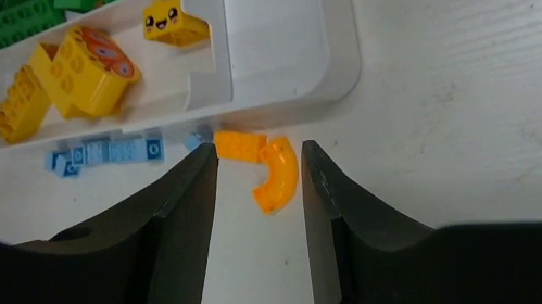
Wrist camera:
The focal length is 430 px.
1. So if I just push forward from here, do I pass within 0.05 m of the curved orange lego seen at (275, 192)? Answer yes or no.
No.
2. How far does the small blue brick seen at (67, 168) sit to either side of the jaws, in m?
Left: 0.151 m.
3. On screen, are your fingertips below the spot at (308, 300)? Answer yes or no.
No.
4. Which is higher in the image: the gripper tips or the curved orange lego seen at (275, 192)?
The gripper tips.
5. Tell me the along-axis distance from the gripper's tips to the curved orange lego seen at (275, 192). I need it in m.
Around 0.030 m.
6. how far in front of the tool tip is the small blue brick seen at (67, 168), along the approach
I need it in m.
Around 0.085 m.
